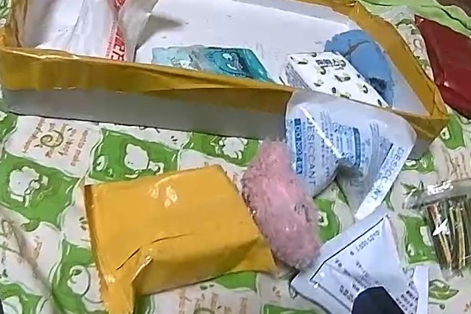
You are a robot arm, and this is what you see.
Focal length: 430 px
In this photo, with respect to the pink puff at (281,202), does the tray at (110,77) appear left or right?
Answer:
left
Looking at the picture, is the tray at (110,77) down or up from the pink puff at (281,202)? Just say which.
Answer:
up
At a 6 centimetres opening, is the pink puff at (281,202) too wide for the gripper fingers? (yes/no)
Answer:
No
